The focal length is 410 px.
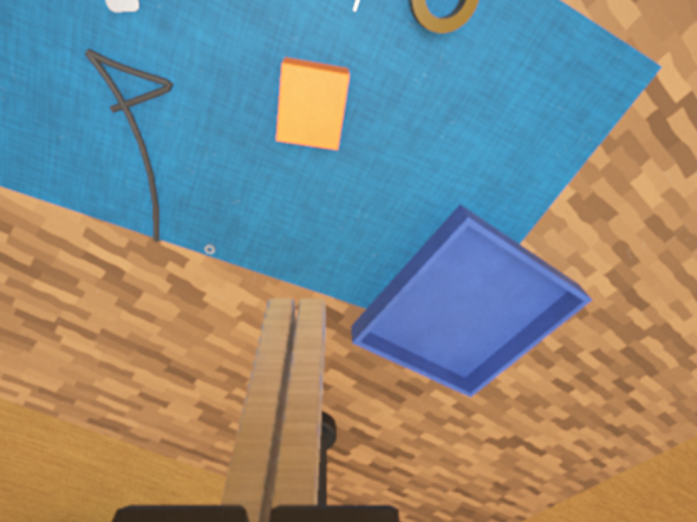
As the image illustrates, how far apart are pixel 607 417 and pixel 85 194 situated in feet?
2.54

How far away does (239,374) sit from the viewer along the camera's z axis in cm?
55.3

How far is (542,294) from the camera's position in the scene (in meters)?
0.49

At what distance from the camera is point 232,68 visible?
0.34 metres

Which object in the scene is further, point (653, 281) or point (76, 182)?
point (653, 281)

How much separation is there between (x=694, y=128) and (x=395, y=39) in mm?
302

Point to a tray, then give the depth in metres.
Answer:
[467, 305], 0.497 metres

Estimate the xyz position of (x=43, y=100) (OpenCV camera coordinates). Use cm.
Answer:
(-26.1, -13.8, 35.1)

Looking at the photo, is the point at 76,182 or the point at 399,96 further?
the point at 76,182

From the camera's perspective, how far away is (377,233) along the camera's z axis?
43.9cm

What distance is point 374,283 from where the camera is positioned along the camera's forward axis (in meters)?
0.48

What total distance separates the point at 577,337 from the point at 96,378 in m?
0.64

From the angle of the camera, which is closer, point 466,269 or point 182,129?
point 182,129

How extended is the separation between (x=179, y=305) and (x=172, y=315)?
0.02 metres

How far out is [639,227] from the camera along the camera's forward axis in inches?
17.79

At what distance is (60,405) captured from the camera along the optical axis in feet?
1.87

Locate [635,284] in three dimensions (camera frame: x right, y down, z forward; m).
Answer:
(0.347, 0.029, 0.497)

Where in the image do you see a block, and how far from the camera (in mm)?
(311, 103), 331 mm

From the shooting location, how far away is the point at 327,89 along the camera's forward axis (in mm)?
326
